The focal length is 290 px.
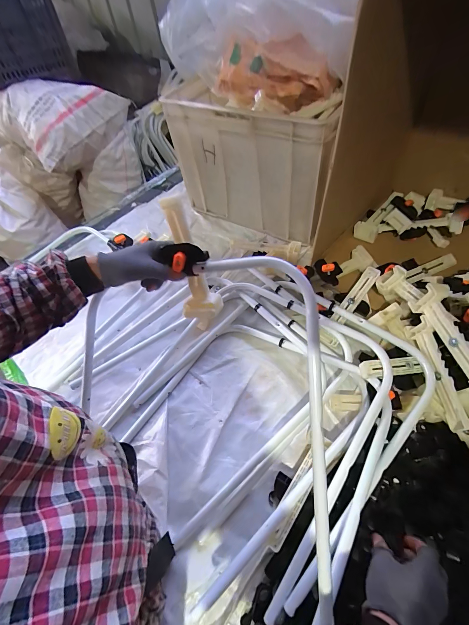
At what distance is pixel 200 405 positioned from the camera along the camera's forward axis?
61.0 centimetres

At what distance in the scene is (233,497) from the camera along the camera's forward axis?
49.8 cm

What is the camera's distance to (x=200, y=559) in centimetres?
46.4

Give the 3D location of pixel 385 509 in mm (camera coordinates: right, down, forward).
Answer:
(245, 319, 469)

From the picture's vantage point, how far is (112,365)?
26.26 inches

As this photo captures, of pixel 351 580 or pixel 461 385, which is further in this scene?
pixel 461 385

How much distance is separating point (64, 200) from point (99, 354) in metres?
1.278

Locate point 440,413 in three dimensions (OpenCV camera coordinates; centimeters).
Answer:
(36.6, 18.0, 51.5)

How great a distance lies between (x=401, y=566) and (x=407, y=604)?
1.85 inches

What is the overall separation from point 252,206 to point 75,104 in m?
0.917

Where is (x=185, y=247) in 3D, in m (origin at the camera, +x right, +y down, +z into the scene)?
(-0.072, -0.097, 0.430)

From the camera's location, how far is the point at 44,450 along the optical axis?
182 millimetres

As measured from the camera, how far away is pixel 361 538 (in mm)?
451

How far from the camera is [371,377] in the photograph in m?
0.529

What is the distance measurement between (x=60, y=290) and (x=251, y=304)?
404 millimetres

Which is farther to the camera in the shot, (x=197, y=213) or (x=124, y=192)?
(x=124, y=192)

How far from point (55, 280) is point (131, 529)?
1.032ft

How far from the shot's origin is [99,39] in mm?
1737

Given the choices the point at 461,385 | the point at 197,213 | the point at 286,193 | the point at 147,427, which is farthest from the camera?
the point at 197,213

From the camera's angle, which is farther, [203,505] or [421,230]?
[421,230]

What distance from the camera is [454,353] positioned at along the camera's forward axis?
0.493 meters

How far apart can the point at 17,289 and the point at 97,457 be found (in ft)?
0.870

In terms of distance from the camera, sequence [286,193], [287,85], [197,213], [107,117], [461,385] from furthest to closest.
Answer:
[107,117]
[197,213]
[286,193]
[287,85]
[461,385]
